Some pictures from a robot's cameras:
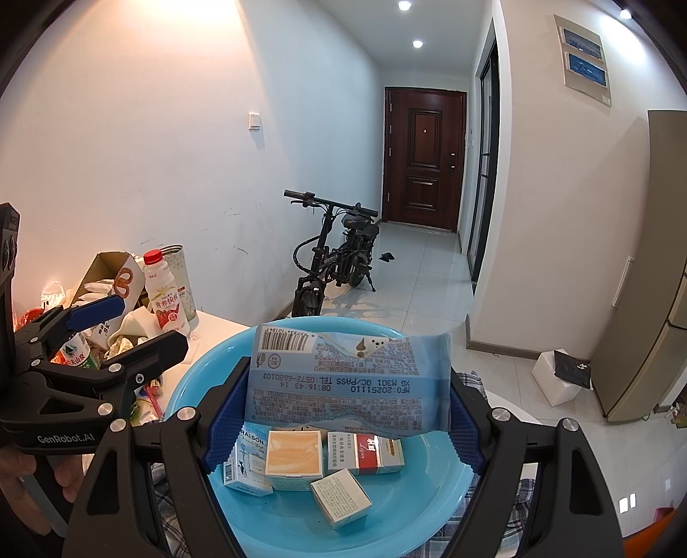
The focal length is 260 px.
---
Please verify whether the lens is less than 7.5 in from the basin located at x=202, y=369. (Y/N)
N
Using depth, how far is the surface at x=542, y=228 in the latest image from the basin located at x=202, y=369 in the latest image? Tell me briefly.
roughly 56.8 in
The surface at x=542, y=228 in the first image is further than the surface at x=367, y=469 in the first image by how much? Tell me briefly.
30.6 in farther.
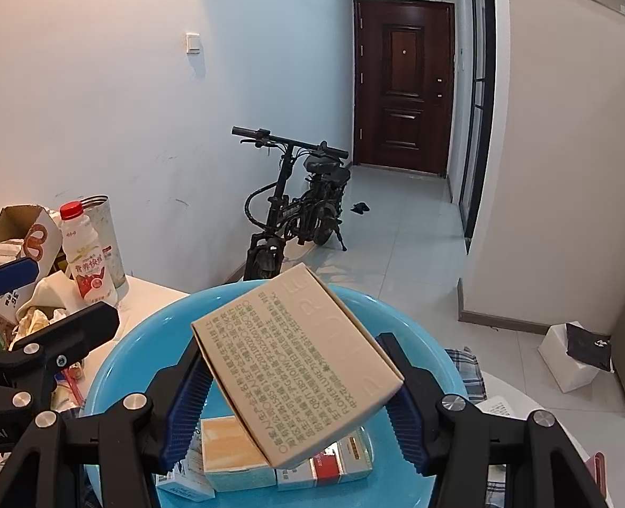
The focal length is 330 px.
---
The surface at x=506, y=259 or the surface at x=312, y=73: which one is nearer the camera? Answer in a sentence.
The surface at x=506, y=259 is in front.
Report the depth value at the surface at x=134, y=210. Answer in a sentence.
The camera is 40.2 in from the surface at x=134, y=210.
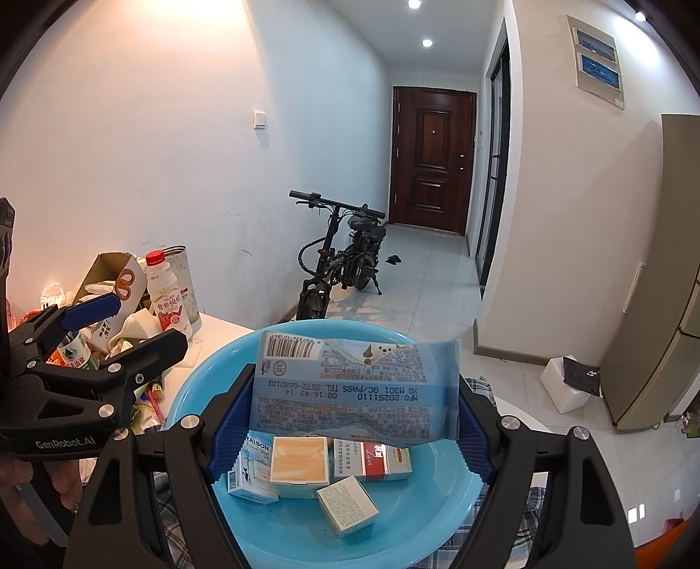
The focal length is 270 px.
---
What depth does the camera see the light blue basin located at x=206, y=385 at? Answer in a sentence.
It's 9.8 in away.
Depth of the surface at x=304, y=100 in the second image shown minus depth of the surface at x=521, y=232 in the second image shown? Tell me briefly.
Estimated 40.7 in.
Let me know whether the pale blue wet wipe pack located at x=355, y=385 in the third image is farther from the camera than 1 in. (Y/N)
Y
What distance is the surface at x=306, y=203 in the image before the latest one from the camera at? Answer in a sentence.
The camera is 67.3 in from the surface at x=306, y=203 in the image before the latest one.
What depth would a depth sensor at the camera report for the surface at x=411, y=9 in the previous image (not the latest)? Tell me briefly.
109.0 in from the camera.
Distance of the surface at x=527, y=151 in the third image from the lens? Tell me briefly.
Roughly 35.7 in from the viewpoint.
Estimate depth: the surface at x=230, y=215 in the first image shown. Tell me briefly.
Looks like 44.6 in.
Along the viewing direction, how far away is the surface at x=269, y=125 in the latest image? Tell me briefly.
45.1 in.
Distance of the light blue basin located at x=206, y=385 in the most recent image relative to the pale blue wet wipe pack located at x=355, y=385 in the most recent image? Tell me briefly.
Just about 9.2 in.
